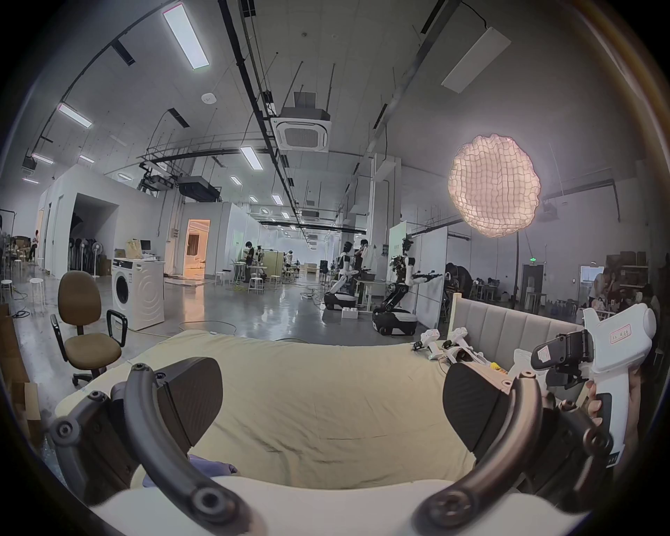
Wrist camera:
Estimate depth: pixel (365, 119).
448.1 cm
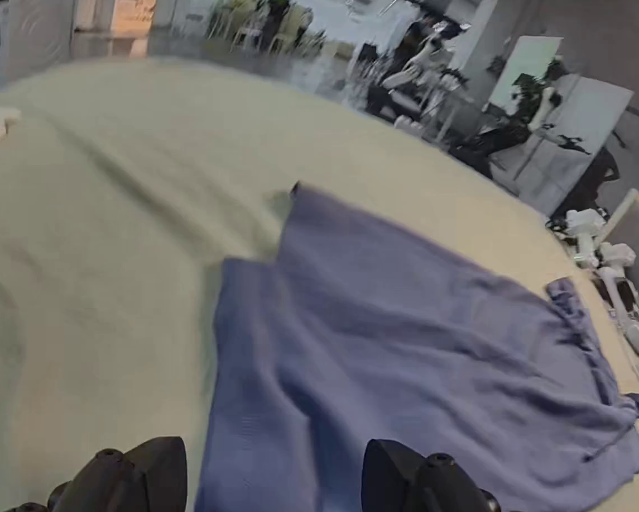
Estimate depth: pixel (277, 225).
28.3 cm
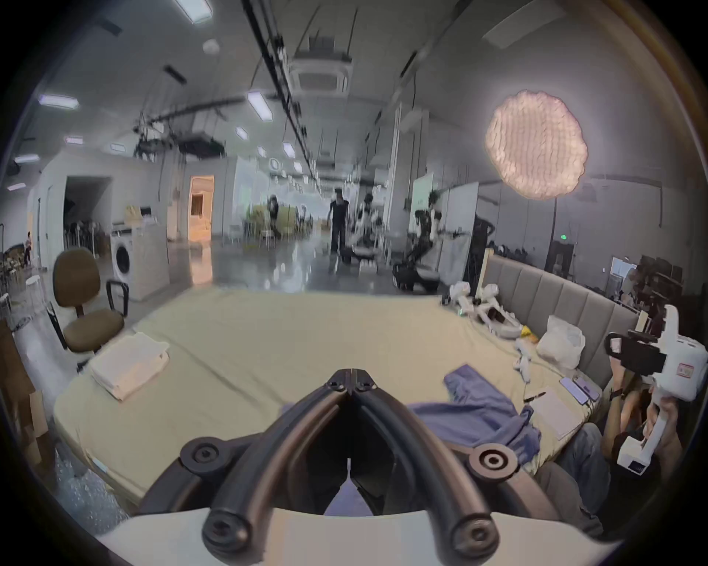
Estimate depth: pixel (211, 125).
455.3 cm
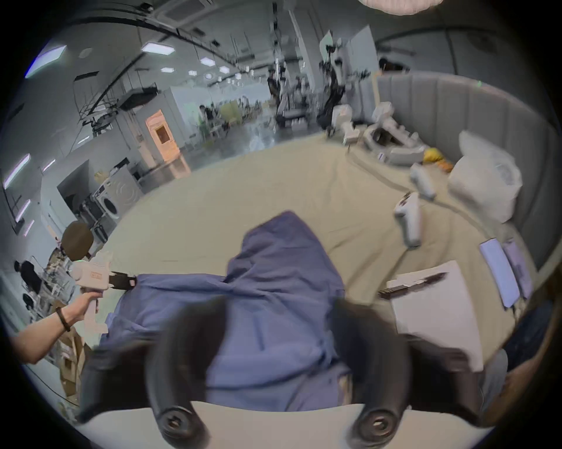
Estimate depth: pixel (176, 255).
40.5 cm
